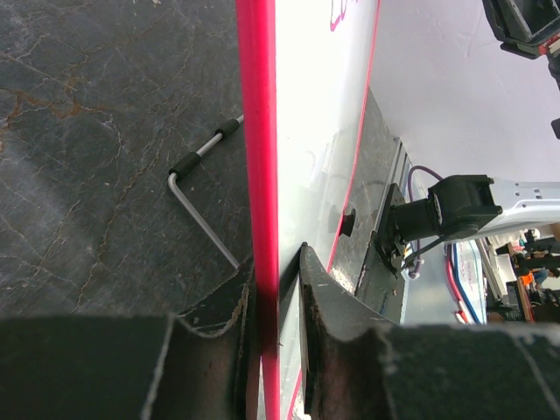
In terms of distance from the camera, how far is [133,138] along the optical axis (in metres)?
0.22

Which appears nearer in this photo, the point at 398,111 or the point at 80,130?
the point at 80,130

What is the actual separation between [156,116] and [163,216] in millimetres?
72

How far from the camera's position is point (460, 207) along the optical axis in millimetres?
484

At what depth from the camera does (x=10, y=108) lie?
166 millimetres

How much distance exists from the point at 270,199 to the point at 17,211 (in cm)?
14.1

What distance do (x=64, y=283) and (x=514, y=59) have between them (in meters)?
0.79

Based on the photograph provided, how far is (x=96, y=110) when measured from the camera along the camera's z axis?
0.20 m

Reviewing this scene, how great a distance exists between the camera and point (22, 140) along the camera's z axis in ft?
0.55

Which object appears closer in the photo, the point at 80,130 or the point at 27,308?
the point at 27,308

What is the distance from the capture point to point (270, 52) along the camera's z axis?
2.57 inches

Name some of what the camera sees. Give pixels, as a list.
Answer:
- bent metal wire leg [203, 223]

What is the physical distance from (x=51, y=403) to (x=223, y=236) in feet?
0.76

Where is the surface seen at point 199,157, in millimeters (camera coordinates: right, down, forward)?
(-65, -40, 257)

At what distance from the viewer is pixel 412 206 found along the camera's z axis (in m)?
0.56

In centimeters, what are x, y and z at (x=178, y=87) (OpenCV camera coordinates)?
(-8.3, -9.5, 26.3)

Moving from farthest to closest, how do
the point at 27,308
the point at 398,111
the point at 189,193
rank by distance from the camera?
the point at 398,111 > the point at 189,193 > the point at 27,308

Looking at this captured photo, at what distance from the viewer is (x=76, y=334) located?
33mm
